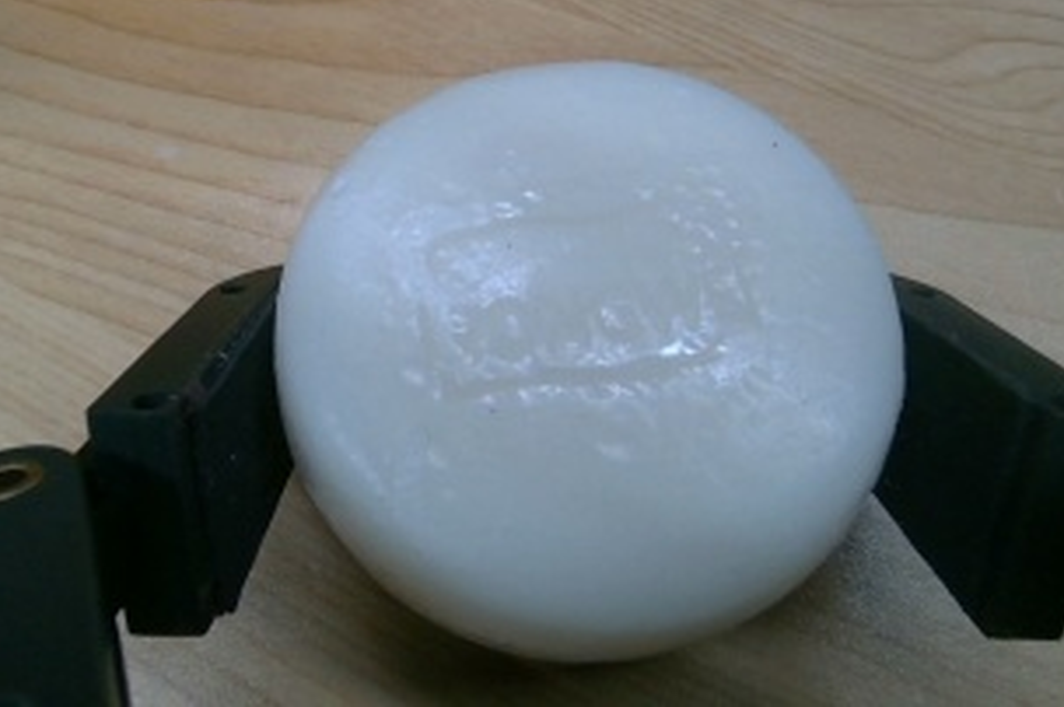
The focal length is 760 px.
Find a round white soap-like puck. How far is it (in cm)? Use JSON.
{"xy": [589, 327], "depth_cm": 6.9}
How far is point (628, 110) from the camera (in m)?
0.08
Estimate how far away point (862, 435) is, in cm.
6.8
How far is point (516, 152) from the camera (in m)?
0.08
